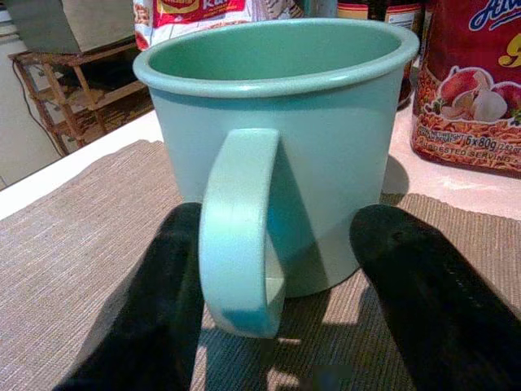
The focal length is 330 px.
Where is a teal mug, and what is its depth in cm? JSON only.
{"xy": [275, 110], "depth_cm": 8.0}
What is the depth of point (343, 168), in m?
0.094
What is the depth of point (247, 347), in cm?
10.3
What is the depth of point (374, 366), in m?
0.095
